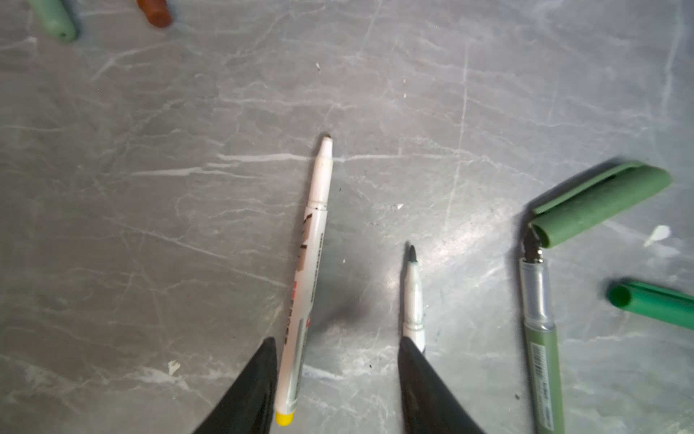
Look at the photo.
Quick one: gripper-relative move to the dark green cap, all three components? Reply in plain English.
It needs 114 mm right, 44 mm up and 34 mm forward.
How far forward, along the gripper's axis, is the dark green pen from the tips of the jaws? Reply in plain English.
14 mm along the approach axis.
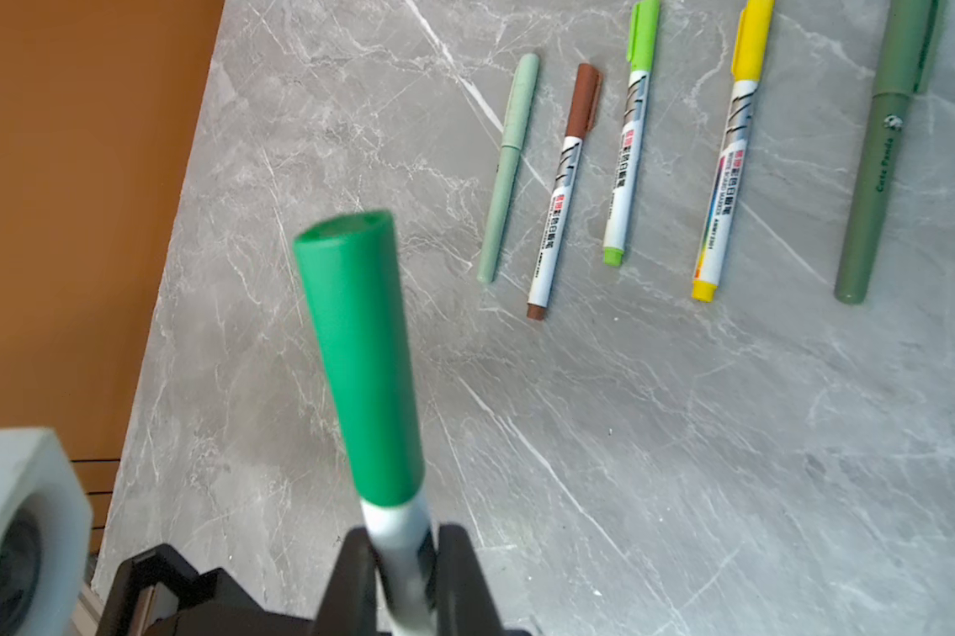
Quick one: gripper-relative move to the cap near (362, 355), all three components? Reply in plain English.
It needs 7 mm left, 43 mm up and 4 mm back.
